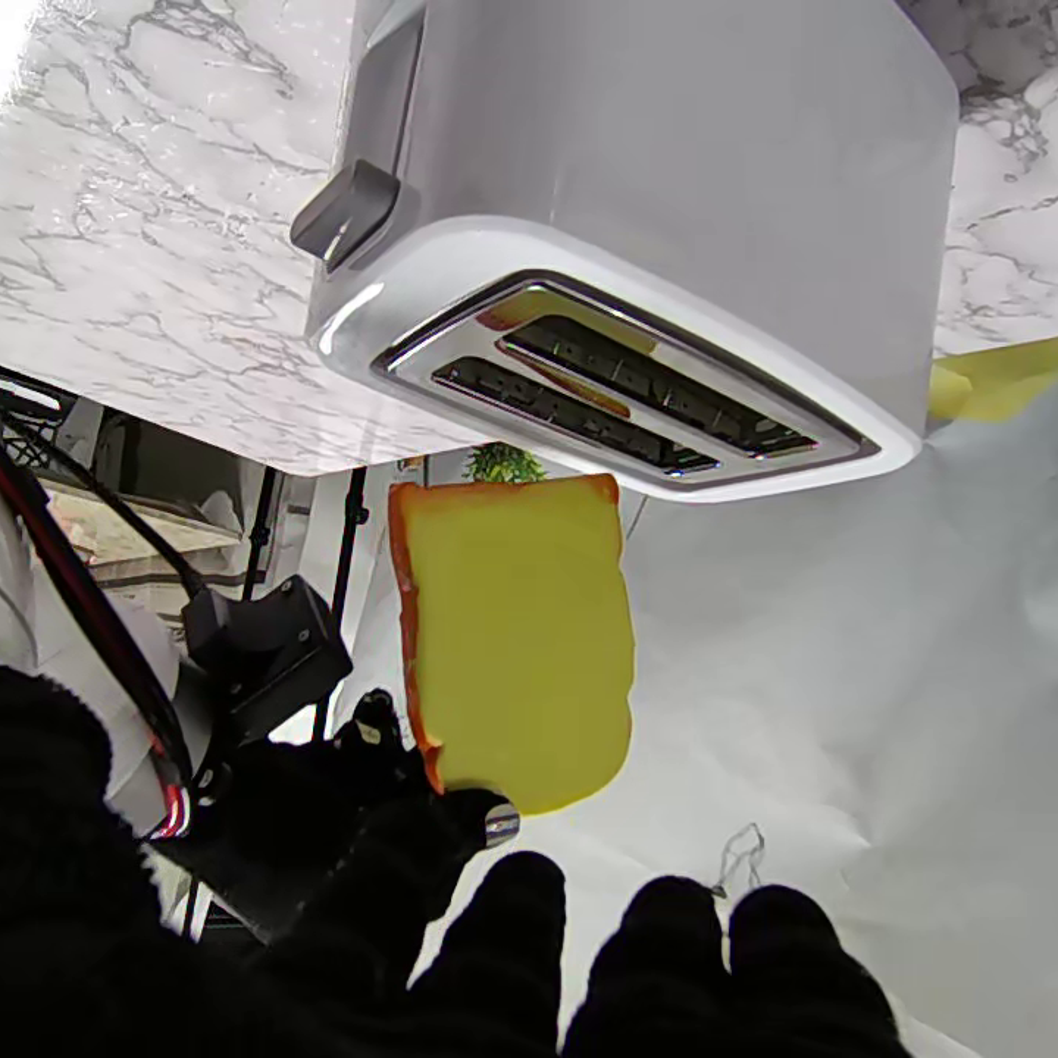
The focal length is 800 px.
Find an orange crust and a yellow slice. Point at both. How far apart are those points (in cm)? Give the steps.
Orange crust: pixel (601, 482), depth ≈ 34.9 cm
Yellow slice: pixel (503, 548), depth ≈ 32.5 cm
Difference in the image plane ≈ 5.3 cm
Depth difference = 34.9 - 32.5 = 2.4 cm
Distance = √(difference in the image plane² + depth difference²) = √(5.3² + 2.4²) = 5.8 cm
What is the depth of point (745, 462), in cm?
32.9
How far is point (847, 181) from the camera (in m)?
0.259
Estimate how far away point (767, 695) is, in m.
0.832
